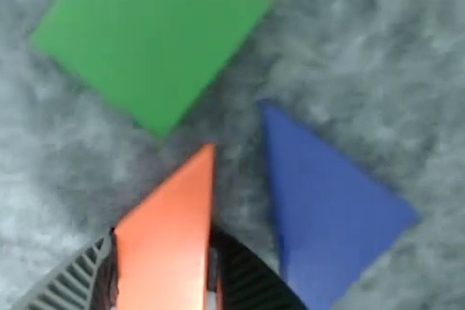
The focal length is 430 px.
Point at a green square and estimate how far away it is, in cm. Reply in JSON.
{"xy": [150, 33], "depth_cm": 8.8}
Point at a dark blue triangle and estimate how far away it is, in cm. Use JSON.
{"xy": [325, 211], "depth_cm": 10.6}
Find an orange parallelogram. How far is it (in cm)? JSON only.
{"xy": [164, 256], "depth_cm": 11.5}
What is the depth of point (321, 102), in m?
0.104
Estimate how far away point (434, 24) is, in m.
0.098
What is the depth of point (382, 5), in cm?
9.6
